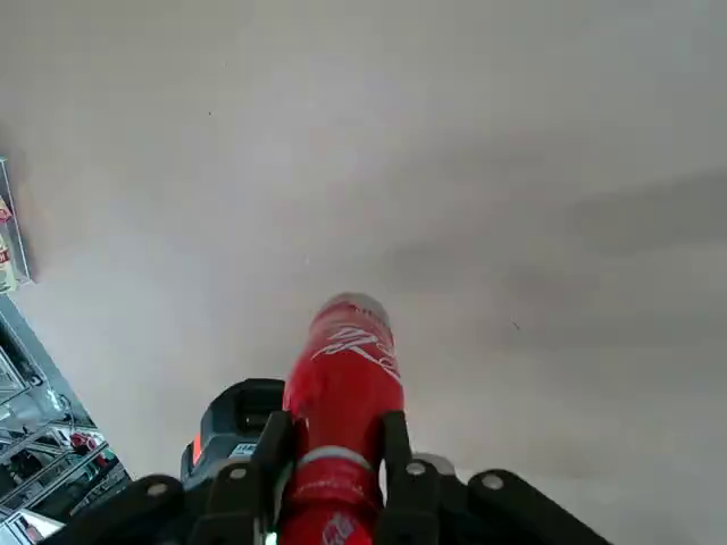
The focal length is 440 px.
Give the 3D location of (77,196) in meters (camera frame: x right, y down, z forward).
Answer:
(-0.512, -0.138, 0.778)

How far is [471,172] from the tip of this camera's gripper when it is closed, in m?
0.34

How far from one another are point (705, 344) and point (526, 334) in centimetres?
15.6

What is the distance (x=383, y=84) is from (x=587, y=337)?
1.076 feet

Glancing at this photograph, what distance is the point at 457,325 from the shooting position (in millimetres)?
511

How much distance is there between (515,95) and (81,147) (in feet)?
2.23

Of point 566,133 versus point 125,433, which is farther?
point 125,433

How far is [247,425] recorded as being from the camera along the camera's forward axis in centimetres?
27.4

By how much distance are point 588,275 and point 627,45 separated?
0.20m

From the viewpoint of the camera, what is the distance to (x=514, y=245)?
442 millimetres

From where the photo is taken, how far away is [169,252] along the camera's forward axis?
0.72m

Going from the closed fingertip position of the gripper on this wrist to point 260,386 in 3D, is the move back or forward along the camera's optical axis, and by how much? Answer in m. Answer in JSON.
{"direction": "forward", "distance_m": 0.136}

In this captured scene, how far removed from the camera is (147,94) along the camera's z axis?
592 mm

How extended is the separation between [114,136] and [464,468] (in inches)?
27.70

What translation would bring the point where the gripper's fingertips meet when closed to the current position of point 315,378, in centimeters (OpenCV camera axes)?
(-0.9, -1.7, 0.3)

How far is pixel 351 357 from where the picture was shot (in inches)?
6.65

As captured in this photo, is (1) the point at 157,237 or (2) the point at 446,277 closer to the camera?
(2) the point at 446,277

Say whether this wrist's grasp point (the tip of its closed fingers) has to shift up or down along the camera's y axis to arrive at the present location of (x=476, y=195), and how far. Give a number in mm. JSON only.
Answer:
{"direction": "up", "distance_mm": 133}

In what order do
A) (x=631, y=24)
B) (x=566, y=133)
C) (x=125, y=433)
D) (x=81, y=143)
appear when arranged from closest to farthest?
(x=631, y=24) < (x=566, y=133) < (x=81, y=143) < (x=125, y=433)

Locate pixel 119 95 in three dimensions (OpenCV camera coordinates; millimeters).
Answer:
(-347, -253, 618)

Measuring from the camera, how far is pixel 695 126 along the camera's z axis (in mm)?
336

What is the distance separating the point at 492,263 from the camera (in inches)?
18.13

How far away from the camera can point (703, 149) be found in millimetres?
340

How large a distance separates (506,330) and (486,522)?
1.348 ft

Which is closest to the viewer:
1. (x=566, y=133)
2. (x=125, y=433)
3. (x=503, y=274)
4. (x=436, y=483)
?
(x=436, y=483)

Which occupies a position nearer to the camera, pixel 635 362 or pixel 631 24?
pixel 631 24

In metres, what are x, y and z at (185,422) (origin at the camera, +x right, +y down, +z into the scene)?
(-0.386, 0.320, 0.943)
